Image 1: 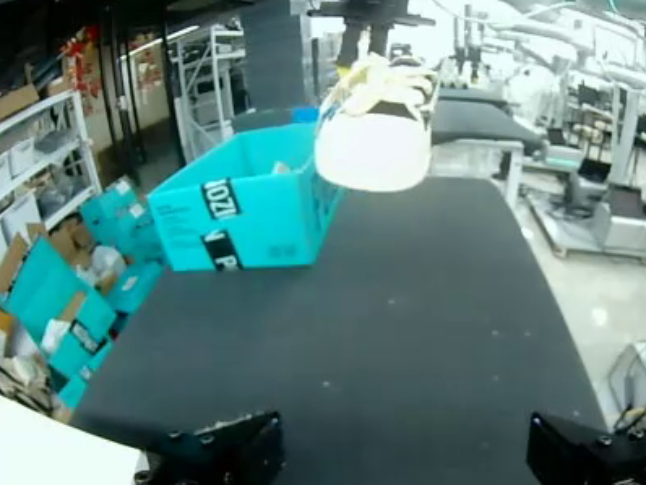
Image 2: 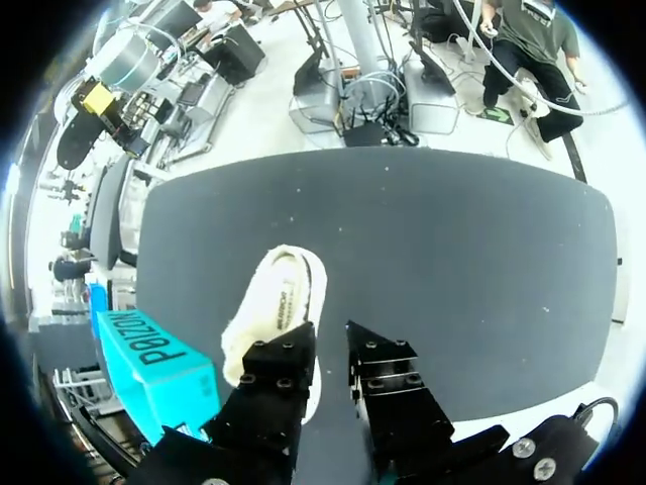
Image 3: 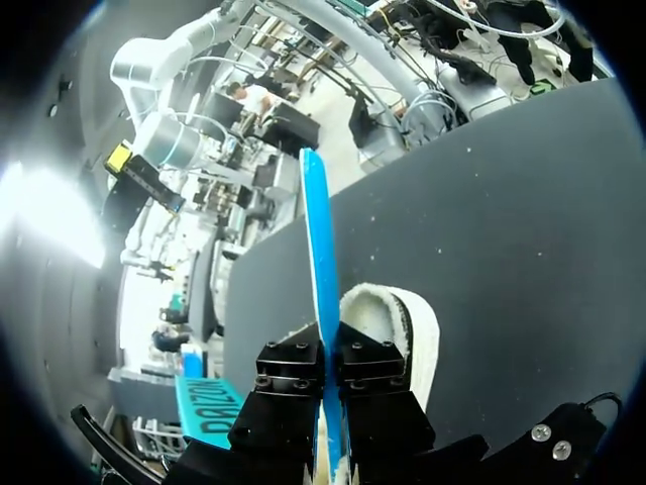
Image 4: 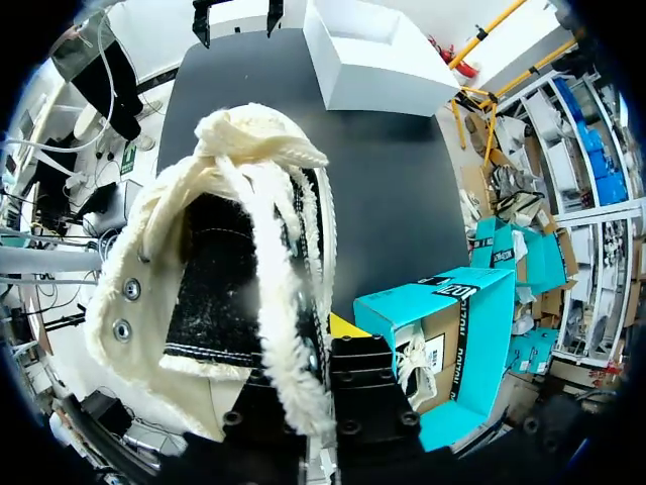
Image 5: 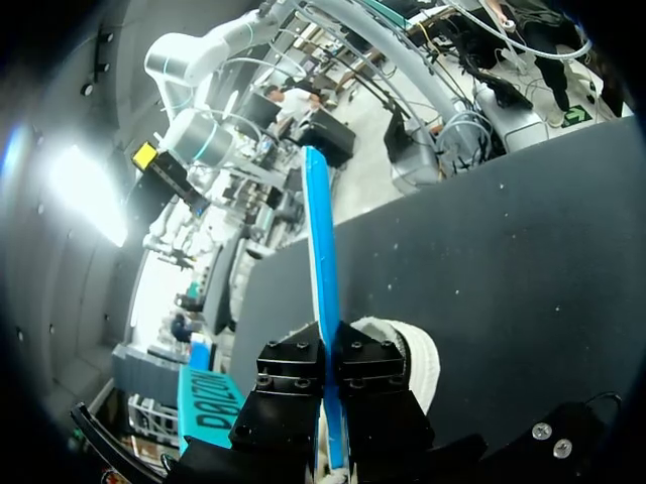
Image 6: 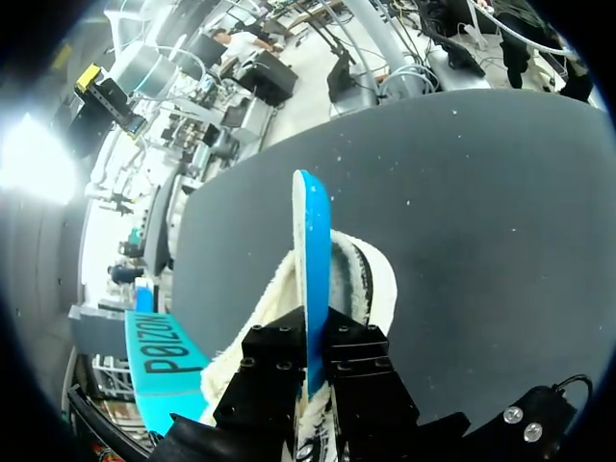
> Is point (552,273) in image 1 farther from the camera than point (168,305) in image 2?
yes
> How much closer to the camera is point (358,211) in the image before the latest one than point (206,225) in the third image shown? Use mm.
2037mm
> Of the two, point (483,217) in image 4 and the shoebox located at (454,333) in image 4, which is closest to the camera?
the shoebox located at (454,333) in image 4
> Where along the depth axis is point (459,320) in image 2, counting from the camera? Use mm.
211mm
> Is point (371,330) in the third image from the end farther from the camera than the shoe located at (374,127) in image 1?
yes
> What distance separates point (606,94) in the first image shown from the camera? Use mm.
2387mm
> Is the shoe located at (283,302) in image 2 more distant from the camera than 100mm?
yes
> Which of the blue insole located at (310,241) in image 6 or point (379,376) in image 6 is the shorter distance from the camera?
point (379,376) in image 6
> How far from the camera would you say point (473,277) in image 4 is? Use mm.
304mm
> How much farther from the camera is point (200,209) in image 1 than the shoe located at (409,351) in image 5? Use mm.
415mm
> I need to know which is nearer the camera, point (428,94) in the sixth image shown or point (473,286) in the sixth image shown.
point (473,286) in the sixth image shown
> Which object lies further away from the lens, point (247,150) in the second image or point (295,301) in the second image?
point (247,150) in the second image
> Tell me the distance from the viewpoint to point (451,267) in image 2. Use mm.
221mm
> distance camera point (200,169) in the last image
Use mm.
2559mm
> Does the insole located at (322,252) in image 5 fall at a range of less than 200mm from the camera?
yes
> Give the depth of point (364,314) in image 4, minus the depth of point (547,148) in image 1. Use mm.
-2298mm
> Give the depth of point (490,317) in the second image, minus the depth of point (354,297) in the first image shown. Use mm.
-275mm
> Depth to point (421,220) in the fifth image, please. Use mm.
203mm
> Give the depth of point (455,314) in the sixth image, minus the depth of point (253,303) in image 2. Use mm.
-120mm
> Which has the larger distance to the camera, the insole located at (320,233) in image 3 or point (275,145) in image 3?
point (275,145) in image 3
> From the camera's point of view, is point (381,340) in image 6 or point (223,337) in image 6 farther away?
point (223,337) in image 6
